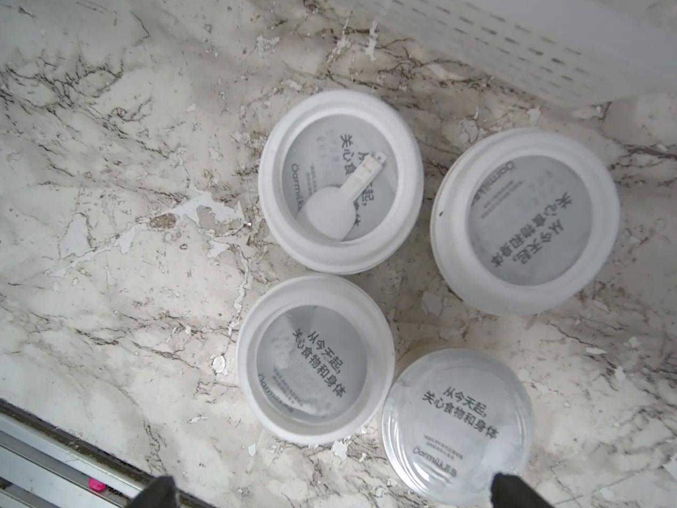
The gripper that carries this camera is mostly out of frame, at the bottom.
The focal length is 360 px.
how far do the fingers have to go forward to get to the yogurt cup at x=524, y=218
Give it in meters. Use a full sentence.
Measured along the approach axis, the fingertips are short of the yogurt cup at x=524, y=218 by 0.085 m.
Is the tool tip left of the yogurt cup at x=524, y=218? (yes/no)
Yes
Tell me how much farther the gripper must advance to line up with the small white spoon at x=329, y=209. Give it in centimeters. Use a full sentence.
The along-axis distance from the fingertips to the small white spoon at x=329, y=209 works out to 8.8 cm.
